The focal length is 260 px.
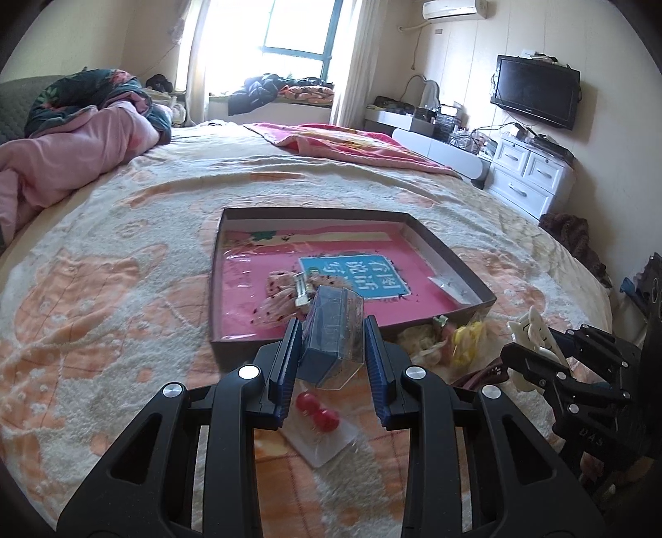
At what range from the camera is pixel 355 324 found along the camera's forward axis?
0.373 feet

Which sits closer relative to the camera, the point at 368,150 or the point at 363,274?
the point at 363,274

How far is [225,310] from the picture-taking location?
226 mm

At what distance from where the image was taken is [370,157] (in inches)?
33.83

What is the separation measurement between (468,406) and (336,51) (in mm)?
3602

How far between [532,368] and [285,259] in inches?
10.97

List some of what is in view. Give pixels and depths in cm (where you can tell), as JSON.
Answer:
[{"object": "pink quilt", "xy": [70, 153]}, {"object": "clear plastic sleeve", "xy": [327, 327]}, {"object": "hair clip", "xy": [285, 298], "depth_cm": 21.8}, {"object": "small clear bag", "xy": [451, 287]}]

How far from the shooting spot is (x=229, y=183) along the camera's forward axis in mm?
511

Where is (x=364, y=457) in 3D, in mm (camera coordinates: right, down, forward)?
(23, 129, 133)

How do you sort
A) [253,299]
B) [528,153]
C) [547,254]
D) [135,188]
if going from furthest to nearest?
[528,153] > [547,254] > [135,188] > [253,299]

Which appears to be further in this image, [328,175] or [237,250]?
[328,175]

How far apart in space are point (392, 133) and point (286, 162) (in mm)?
2168

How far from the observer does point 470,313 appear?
234mm

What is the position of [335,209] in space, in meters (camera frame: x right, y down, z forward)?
(0.008, -0.082, 0.381)

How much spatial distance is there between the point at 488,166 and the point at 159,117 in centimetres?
198.8

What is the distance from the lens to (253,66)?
2.27 metres

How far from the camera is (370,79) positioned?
94.26 inches

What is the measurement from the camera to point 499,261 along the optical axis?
0.41 m
